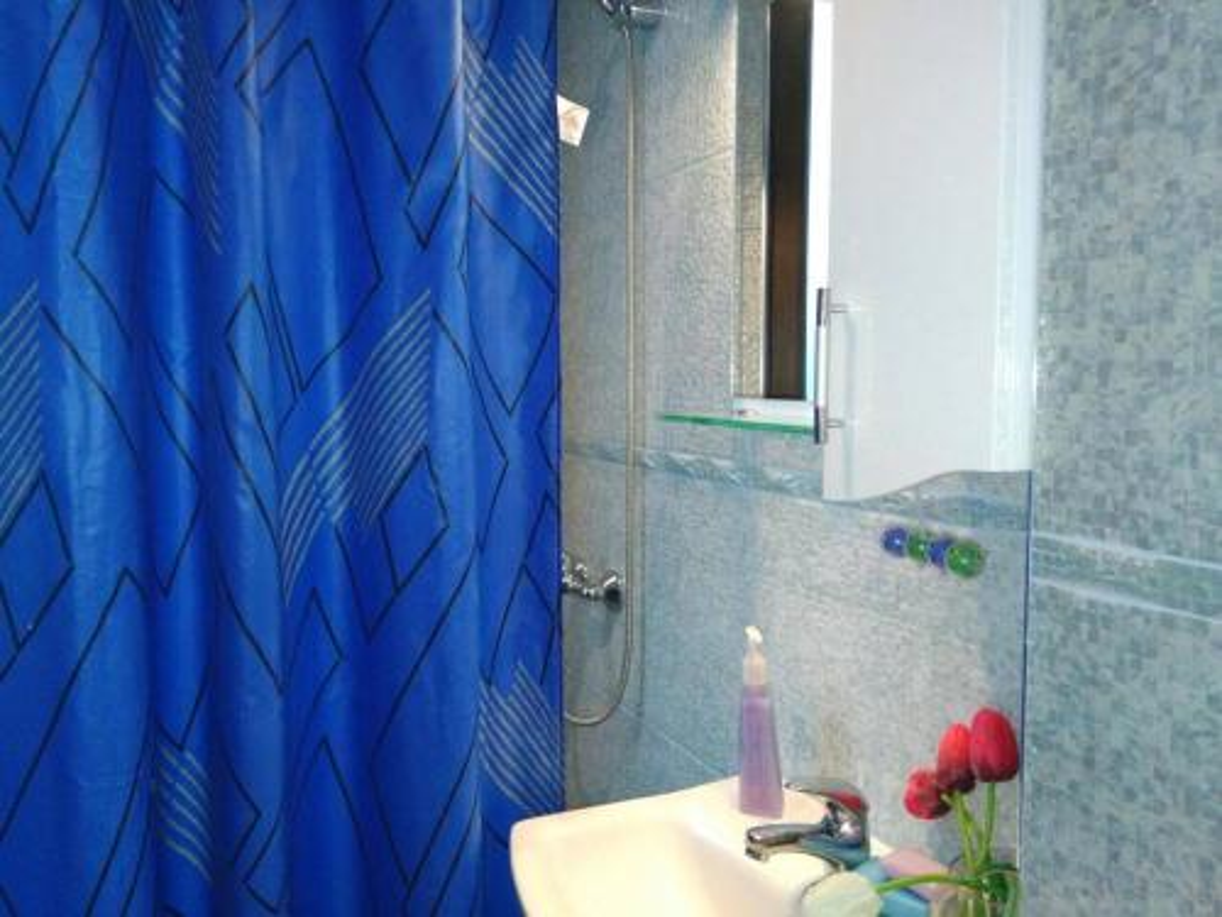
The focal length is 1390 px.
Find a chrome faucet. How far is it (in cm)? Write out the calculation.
Pixel: (824, 832)
Endpoints: (746, 844), (868, 815)
Apparent size = sqrt((868 - 746)^2 + (844 - 815)^2) = 125 px
True size ≈ 12.0 cm
Distance = focal length * true size / apparent size = 1390 * 12.0 / 125 = 133.4 cm
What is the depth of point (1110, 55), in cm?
82.5
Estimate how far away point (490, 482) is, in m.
1.72
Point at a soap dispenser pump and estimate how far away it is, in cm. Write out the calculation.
Pixel: (758, 737)
Endpoints: (753, 627), (761, 815)
Apparent size = sqrt((761 - 753)^2 + (815 - 627)^2) = 188 px
True size ≈ 19.6 cm
Distance = focal length * true size / apparent size = 1390 * 19.6 / 188 = 144.9 cm
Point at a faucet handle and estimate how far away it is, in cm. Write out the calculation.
Pixel: (832, 793)
Endpoints: (785, 781), (868, 805)
Apparent size = sqrt((868 - 785)^2 + (805 - 781)^2) = 86 px
True size ≈ 8.4 cm
Distance = focal length * true size / apparent size = 1390 * 8.4 / 86 = 135.8 cm
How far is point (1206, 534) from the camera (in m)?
0.79
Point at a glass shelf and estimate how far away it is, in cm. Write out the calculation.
Pixel: (736, 421)
Endpoints: (658, 416), (810, 429)
Apparent size = sqrt((810 - 658)^2 + (429 - 416)^2) = 153 px
True size ≈ 16.7 cm
Distance = focal length * true size / apparent size = 1390 * 16.7 / 153 = 151.7 cm
